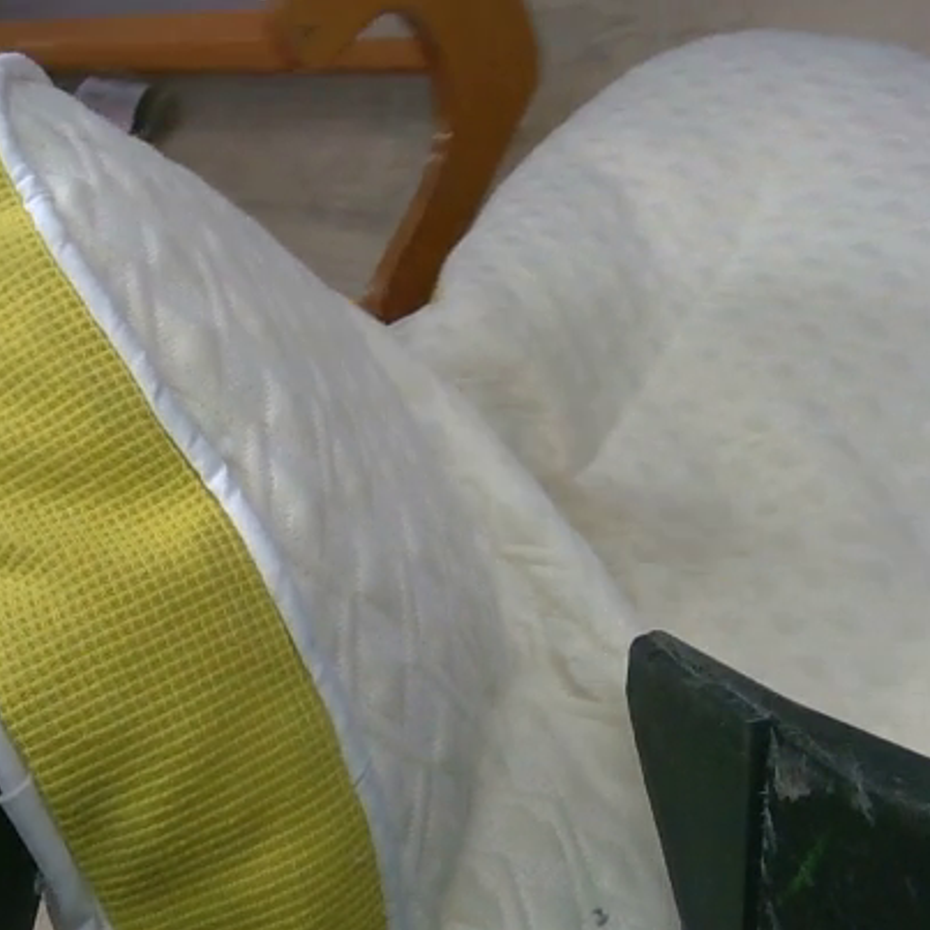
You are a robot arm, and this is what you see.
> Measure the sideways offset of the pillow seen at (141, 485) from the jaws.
left by 2.5 centimeters
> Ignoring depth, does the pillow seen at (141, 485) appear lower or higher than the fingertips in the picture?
higher
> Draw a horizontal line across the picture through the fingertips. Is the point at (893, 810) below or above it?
below
